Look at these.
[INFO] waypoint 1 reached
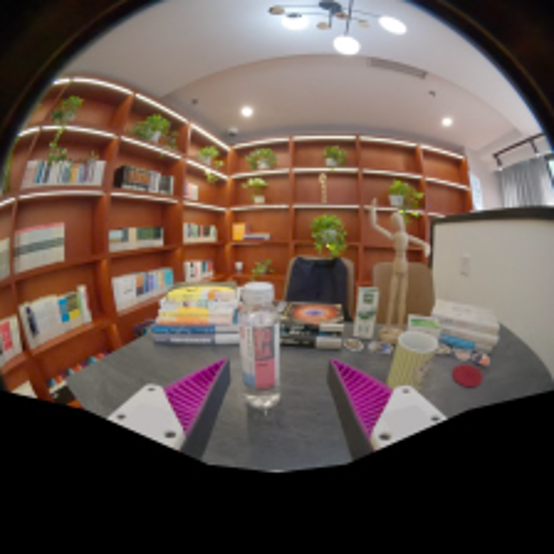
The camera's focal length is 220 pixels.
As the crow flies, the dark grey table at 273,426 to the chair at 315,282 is 0.93 m.
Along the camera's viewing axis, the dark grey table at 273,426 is 0.25 m out.
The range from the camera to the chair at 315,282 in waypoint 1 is 1.14 m.
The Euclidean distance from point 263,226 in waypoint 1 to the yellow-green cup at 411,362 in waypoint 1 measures 2.55 m.
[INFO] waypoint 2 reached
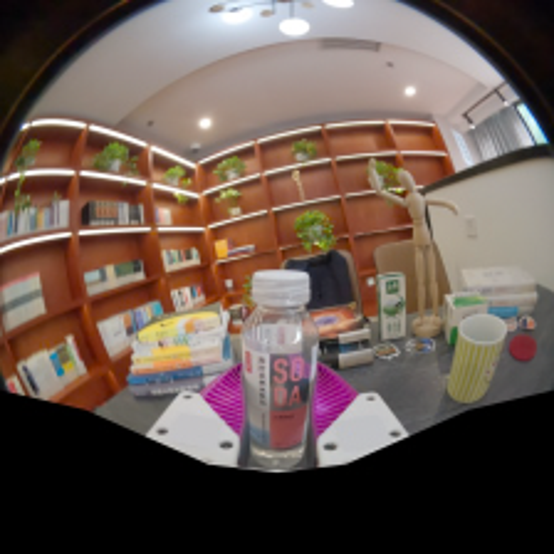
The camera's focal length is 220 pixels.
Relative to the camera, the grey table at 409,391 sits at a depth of 0.23 m.
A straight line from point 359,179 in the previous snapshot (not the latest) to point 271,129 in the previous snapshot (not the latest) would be 1.24 m long.
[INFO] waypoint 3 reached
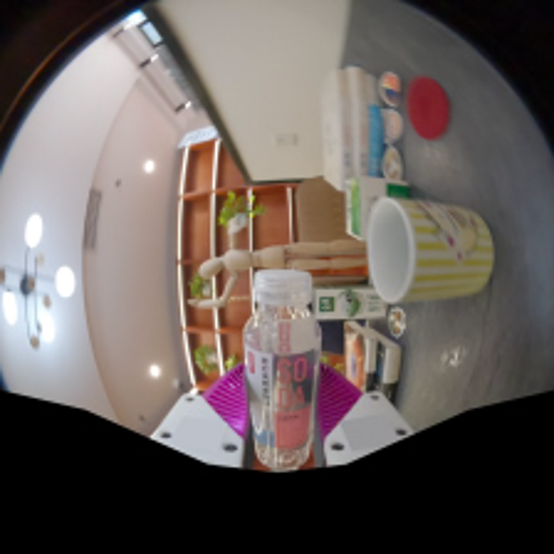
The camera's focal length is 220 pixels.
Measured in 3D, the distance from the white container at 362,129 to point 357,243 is 0.19 m.
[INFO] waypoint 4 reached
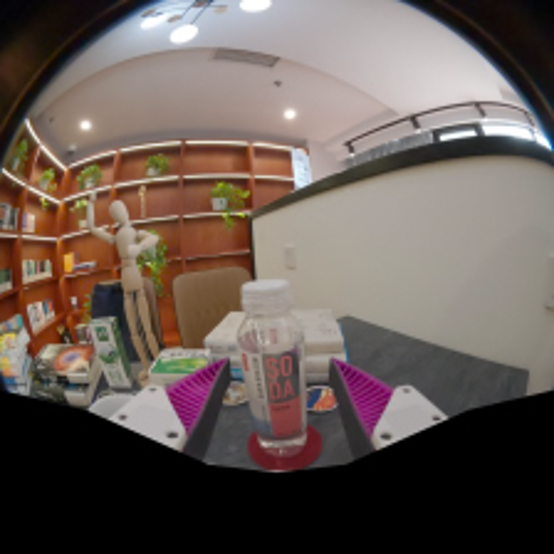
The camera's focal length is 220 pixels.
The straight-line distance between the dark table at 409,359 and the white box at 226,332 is 0.35 m.
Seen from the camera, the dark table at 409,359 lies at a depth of 0.33 m.
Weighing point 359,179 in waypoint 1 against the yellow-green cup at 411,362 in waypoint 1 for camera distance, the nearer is the yellow-green cup at 411,362 in waypoint 1.
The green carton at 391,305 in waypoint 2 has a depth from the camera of 0.37 m.
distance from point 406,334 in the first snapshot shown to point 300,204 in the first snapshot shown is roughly 2.20 m
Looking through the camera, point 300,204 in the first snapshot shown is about 2.33 m away.
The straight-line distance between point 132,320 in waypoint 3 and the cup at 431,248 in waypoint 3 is 2.20 m.
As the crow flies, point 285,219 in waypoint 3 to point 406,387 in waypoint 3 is 2.20 m.
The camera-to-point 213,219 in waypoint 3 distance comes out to 2.27 m.
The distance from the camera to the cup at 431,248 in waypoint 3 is 0.10 m.
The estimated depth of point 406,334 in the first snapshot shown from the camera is 0.32 m.
